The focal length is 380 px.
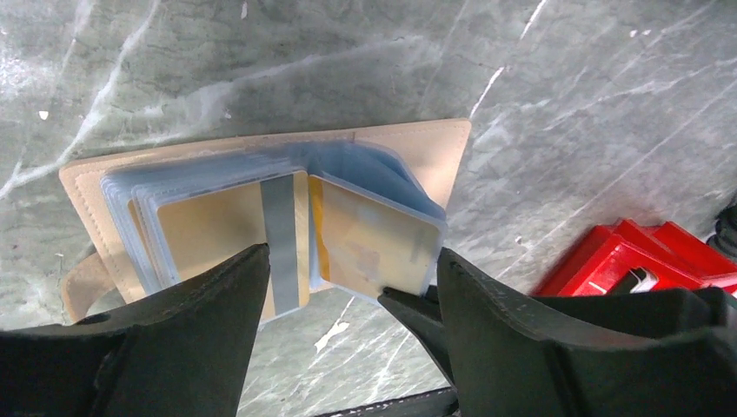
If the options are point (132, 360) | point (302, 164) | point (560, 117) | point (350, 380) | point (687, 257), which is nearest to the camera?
point (132, 360)

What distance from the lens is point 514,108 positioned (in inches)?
7.46

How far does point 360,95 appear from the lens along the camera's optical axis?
0.150m

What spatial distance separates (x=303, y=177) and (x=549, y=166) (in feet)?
0.540

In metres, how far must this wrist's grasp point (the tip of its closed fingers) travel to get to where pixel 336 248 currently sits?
0.026

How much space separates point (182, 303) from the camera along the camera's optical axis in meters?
0.087

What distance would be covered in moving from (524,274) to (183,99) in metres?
0.294

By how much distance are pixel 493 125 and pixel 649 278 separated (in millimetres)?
210

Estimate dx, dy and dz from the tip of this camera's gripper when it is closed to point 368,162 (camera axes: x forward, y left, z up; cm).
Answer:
(0.6, -0.6, 3.7)

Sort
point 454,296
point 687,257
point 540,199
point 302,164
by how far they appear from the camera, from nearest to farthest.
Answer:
1. point 454,296
2. point 302,164
3. point 540,199
4. point 687,257

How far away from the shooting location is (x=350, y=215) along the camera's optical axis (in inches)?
6.07

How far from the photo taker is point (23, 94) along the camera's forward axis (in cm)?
10.6

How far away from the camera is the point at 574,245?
32.8 cm

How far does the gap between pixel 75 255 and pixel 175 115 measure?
7.2 cm

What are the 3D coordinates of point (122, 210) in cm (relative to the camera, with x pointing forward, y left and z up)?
(12.4, 8.1, 0.0)

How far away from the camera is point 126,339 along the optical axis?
63 mm

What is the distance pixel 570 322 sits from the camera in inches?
3.09

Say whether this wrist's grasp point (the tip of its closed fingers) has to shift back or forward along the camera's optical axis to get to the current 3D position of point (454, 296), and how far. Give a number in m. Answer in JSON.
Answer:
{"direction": "back", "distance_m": 0.027}

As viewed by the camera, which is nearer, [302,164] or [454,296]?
[454,296]

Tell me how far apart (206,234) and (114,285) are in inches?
2.41

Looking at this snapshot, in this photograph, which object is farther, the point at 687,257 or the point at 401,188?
the point at 687,257

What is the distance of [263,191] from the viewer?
140 mm

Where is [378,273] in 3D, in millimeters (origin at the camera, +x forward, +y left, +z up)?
(178, -5, -30)

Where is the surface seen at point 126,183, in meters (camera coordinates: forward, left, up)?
(0.124, 0.080, 0.009)

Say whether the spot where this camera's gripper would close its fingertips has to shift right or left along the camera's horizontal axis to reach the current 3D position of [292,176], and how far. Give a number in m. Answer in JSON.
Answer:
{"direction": "left", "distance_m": 0.023}

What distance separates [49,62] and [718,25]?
317mm

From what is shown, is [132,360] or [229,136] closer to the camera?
[132,360]
